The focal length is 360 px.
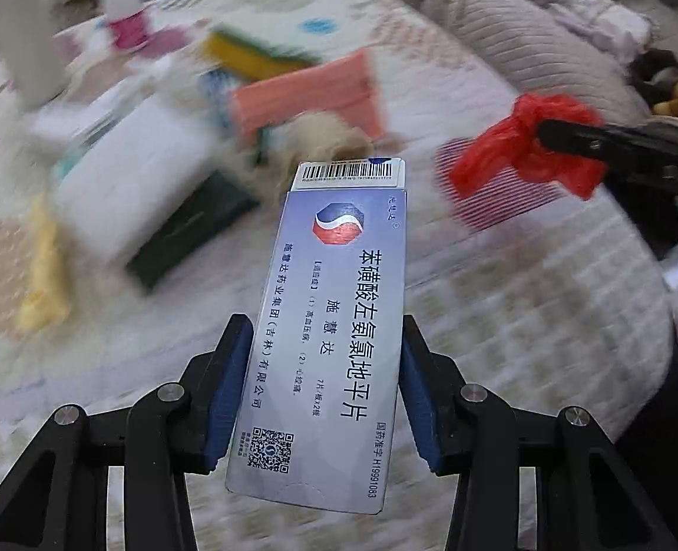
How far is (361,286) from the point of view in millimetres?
113

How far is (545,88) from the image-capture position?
2.437ft

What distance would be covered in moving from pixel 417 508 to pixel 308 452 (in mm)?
102

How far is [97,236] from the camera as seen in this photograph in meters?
0.153

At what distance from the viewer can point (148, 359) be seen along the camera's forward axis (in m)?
0.169

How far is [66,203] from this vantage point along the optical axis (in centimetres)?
14.9

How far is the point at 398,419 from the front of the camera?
174 mm

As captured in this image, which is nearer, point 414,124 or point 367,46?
point 414,124

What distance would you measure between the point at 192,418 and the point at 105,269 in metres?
0.161

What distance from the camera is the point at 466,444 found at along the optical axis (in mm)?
69

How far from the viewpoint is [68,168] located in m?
0.182

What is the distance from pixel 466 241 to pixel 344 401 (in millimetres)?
166

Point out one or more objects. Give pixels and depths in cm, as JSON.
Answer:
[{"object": "medicine box", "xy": [327, 336], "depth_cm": 10.7}]

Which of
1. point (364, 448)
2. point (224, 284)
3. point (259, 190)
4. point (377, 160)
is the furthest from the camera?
point (259, 190)

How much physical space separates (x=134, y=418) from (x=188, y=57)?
347 millimetres

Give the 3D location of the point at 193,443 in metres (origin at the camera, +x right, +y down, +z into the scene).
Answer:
(-0.030, 0.036, 0.067)

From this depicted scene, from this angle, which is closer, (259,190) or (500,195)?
(259,190)

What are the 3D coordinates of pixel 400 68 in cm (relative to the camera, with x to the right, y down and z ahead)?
(6.4, -20.5, 31.8)
